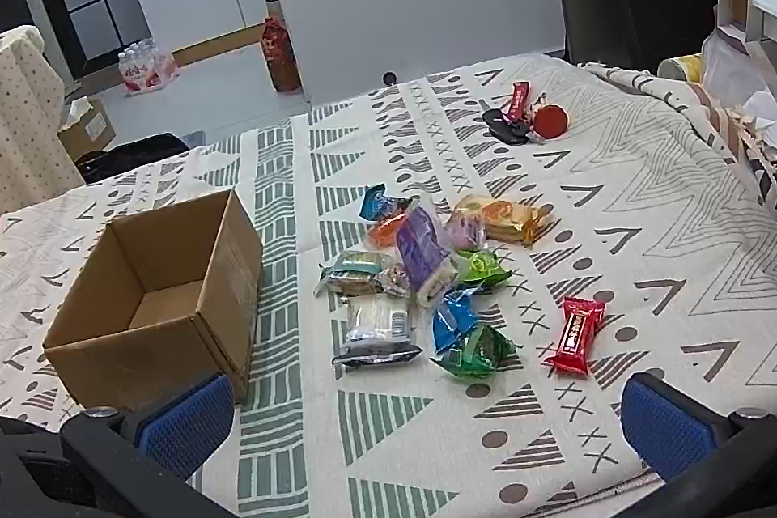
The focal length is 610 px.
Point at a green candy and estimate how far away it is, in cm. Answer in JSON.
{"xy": [481, 352], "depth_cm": 44.3}
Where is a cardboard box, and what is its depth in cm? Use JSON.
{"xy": [122, 352], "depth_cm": 42.0}
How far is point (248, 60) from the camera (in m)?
2.72
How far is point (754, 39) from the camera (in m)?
0.41
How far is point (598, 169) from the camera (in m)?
0.64
